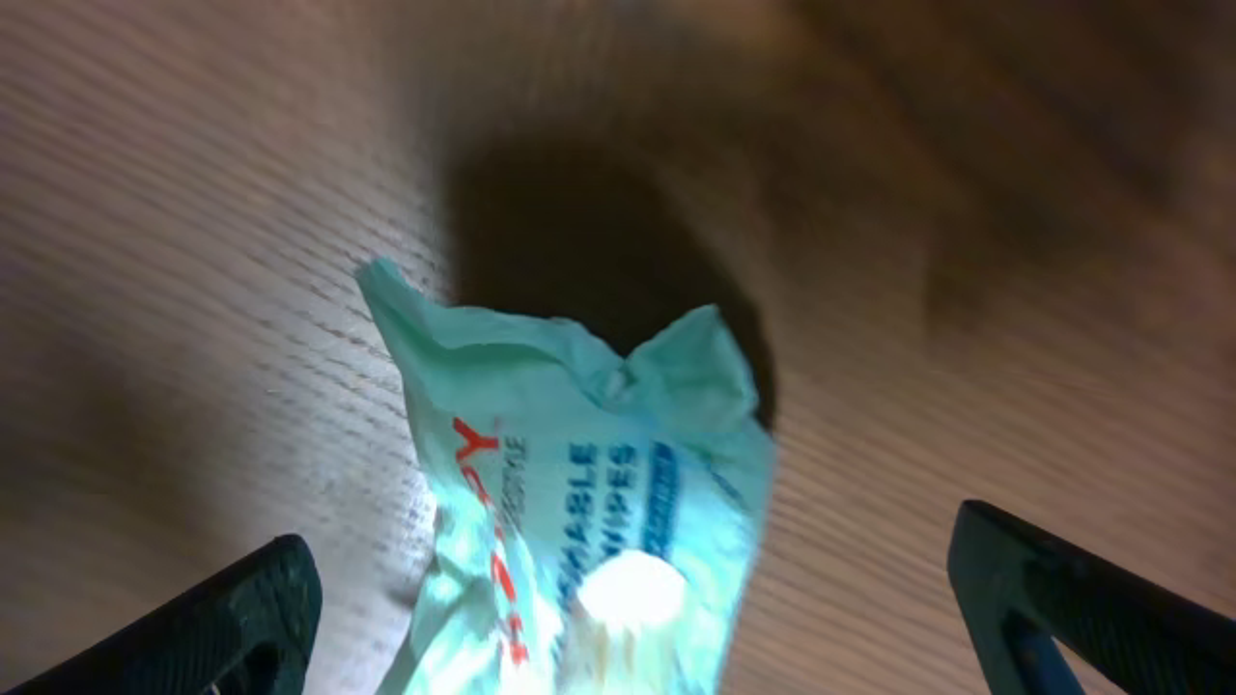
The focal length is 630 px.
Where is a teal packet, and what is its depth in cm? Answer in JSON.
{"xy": [599, 454], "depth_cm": 10.2}
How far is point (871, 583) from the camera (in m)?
0.15
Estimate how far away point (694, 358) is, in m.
0.12
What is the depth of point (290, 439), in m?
0.14
